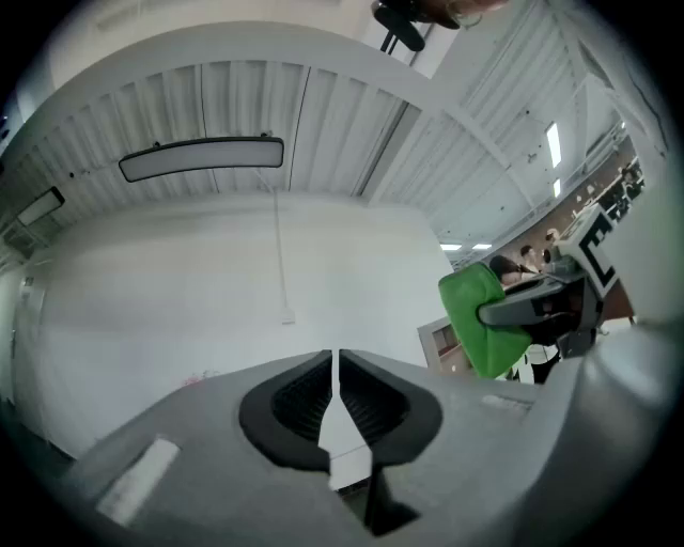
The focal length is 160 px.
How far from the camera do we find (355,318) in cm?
115.5

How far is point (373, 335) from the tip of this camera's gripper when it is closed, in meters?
1.137

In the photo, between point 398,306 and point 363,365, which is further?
point 398,306

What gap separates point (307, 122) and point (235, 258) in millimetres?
1196

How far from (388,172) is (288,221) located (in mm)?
1083

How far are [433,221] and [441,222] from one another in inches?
10.39

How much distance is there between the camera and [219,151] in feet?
2.372

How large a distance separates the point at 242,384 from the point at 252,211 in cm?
157.1

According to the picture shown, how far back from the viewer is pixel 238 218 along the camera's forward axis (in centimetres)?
124.1

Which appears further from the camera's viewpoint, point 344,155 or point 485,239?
point 485,239

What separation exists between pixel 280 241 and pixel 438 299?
5.265 feet

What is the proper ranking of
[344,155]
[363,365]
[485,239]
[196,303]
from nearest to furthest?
[363,365] < [196,303] < [344,155] < [485,239]

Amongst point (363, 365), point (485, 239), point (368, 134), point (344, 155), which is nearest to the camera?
point (363, 365)

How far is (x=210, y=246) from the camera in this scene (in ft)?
3.486

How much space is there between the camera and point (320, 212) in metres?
1.534

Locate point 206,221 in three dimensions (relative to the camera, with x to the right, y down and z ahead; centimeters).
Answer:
(-113.2, -42.8, 113.7)

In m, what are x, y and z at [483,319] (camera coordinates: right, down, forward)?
(0.172, 0.058, 0.149)

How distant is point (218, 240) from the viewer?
110.3 centimetres

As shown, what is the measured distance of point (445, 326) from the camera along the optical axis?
3.999 feet

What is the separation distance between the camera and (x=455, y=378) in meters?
0.061

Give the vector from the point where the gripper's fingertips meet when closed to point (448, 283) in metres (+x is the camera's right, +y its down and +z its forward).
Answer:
(0.135, -0.037, 0.076)

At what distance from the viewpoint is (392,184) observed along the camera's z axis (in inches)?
69.90

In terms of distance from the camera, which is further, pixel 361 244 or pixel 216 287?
pixel 361 244

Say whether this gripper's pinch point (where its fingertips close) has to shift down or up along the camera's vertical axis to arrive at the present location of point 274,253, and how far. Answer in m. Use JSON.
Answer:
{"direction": "up", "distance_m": 0.189}

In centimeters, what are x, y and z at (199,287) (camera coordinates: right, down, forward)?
(-96.3, 11.7, 91.7)

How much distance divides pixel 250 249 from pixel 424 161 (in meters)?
2.046

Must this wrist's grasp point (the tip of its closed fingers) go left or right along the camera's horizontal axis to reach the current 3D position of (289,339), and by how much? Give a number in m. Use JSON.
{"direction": "left", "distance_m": 0.322}
